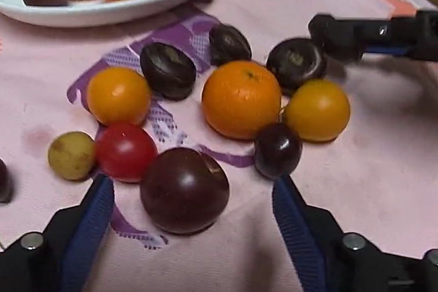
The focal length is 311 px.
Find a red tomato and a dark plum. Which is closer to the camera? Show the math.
Red tomato: at (126, 151), depth ≈ 14.3 cm
Dark plum: at (184, 196), depth ≈ 12.1 cm
Compare the depths: 12.1 < 14.3
Answer: dark plum
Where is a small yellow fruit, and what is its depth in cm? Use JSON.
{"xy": [71, 155], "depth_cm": 14.2}
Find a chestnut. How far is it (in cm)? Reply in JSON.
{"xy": [296, 62], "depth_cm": 18.5}
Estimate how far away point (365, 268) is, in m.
0.060
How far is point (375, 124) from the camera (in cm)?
19.1
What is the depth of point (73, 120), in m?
0.177
